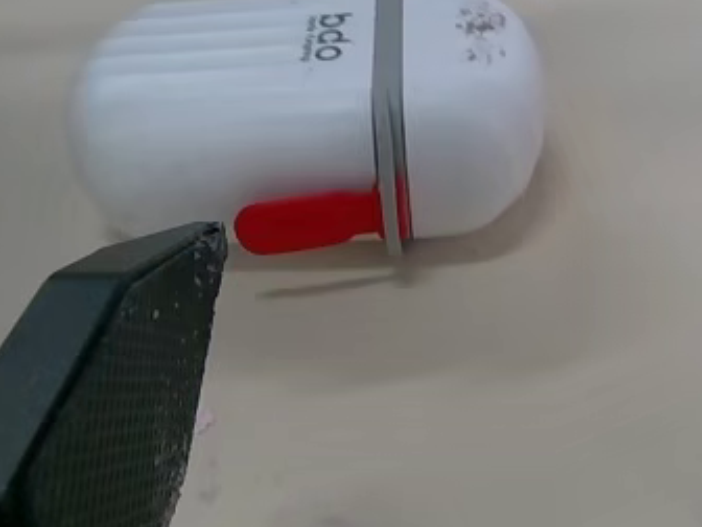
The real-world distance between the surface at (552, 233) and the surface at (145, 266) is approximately 115 millimetres.
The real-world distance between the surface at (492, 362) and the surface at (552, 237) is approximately 36 millimetres.
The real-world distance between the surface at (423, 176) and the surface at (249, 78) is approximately 43 millimetres.
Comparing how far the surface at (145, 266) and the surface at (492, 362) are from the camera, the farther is the surface at (492, 362).
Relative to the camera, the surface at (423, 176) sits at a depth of 170 millimetres.
